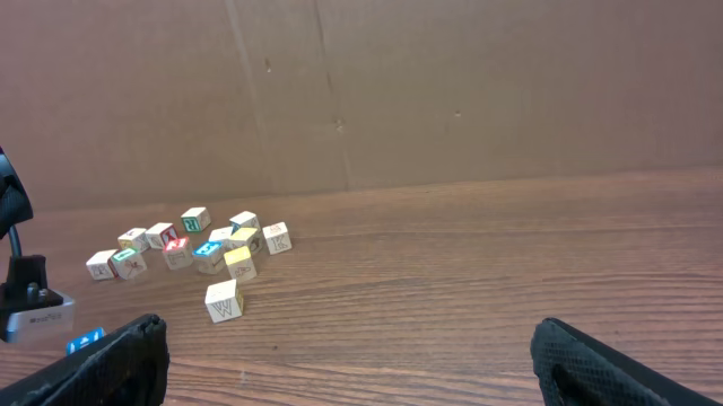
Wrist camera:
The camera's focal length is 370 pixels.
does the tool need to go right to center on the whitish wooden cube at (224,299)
no
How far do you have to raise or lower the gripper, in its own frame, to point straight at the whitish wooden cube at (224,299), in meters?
Move the gripper 0.179 m down.
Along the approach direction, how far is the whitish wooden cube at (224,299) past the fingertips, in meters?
0.230 m more.
